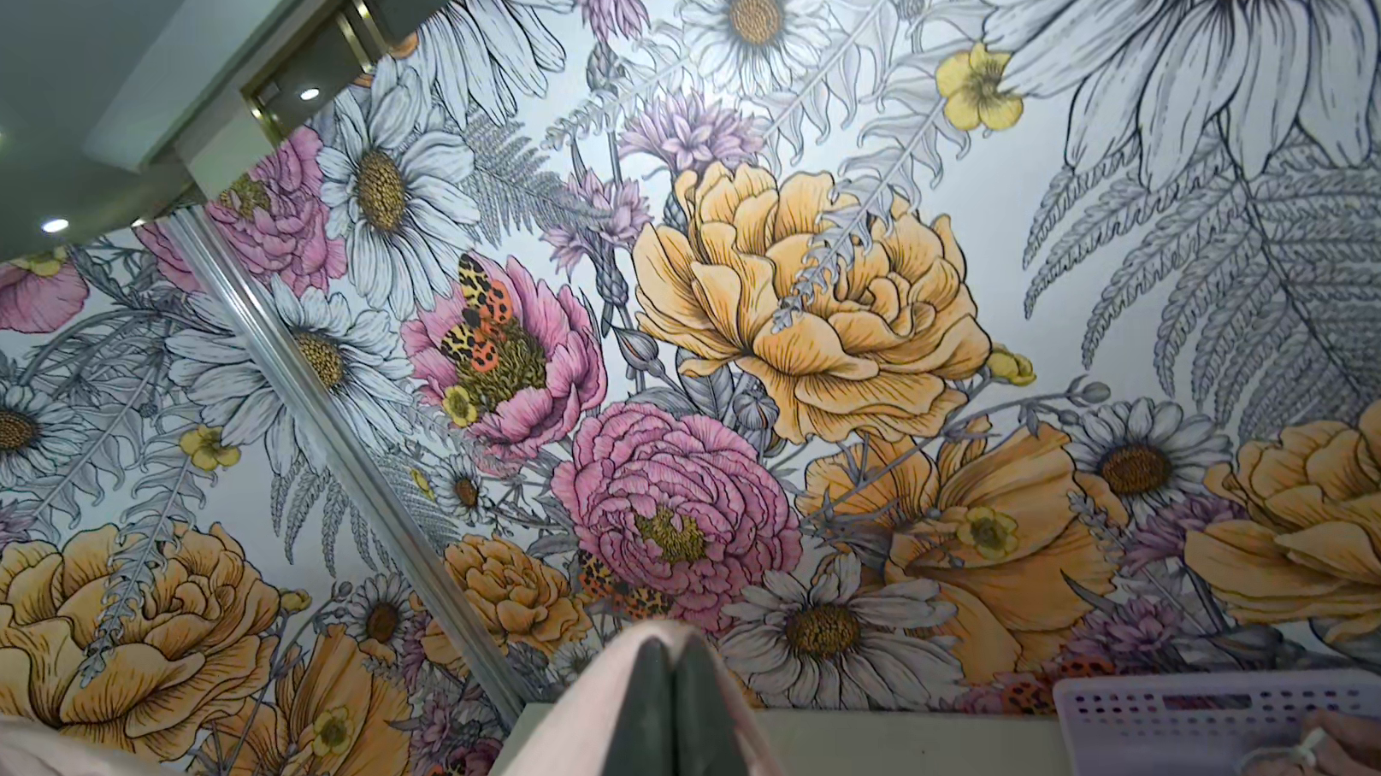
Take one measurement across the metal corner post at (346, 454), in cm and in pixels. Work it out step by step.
Physical size ≈ 94.3 cm
Opposite edges: (180, 211), (521, 710)
Apparent size = √((521 - 180)² + (710 - 211)²) = 604 px
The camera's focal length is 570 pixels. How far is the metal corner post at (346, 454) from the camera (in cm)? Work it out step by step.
Depth = focal length × physical size / apparent size = 570 × 94.3 / 604 = 89.0 cm
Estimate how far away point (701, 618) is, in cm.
81.7
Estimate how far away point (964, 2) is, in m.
0.434
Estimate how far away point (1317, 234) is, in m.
0.416
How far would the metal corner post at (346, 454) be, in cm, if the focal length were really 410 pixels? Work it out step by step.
Depth = focal length × physical size / apparent size = 410 × 94.3 / 604 = 64.0 cm
